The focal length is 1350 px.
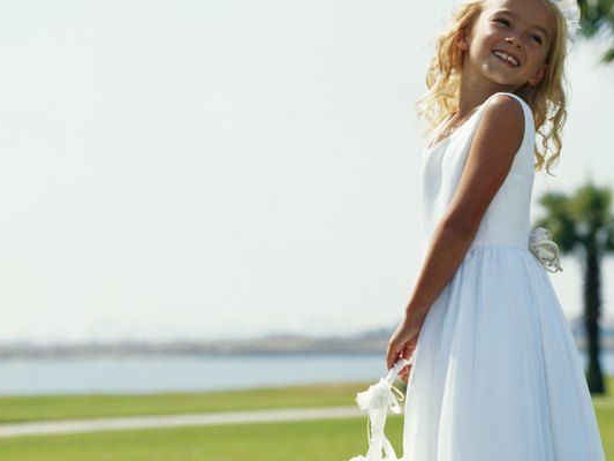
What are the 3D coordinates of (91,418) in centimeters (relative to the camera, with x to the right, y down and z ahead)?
(-327, 286, 2055)

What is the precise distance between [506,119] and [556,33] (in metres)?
0.35

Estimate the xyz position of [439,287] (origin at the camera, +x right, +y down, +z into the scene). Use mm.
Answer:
(324, 139, 3286)

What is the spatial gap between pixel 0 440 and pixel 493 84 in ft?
42.6

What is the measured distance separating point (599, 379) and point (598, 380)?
50mm

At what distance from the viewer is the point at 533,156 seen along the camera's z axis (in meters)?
3.42

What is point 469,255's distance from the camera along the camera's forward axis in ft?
11.0

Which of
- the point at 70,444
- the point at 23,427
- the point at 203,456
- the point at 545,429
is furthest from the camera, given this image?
the point at 23,427

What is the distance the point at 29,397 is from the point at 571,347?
27.3m

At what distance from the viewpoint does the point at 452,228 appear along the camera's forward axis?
128 inches

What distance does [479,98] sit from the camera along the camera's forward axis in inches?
139

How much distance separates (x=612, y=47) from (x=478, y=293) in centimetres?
1486

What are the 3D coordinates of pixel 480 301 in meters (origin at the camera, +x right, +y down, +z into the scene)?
(0.42, 0.17, 3.28)

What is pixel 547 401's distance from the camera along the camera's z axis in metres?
3.29

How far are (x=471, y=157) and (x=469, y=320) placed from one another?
15.7 inches

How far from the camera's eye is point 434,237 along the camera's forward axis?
3.28 meters

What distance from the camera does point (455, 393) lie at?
3252 millimetres

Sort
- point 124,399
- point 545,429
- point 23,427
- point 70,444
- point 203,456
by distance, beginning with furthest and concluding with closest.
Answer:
1. point 124,399
2. point 23,427
3. point 70,444
4. point 203,456
5. point 545,429

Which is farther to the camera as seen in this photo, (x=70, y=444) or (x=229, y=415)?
(x=229, y=415)

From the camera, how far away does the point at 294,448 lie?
1289 cm

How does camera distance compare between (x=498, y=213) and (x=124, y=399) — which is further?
(x=124, y=399)

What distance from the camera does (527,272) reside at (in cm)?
335
